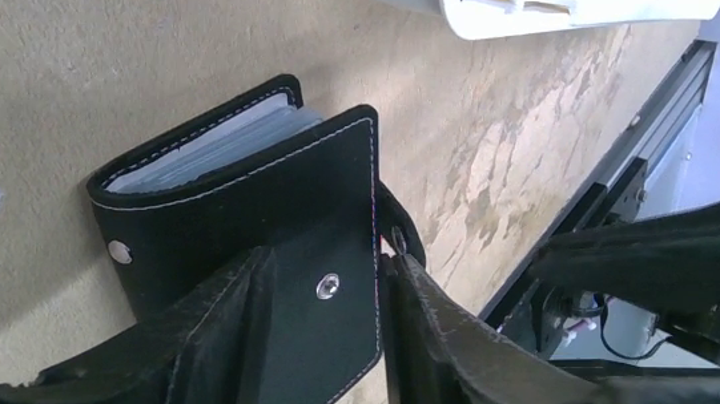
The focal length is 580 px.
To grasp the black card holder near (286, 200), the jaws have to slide left.
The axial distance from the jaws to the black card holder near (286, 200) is 0.013 m.
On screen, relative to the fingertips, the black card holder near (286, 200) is higher.
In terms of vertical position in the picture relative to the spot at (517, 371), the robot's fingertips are further up.
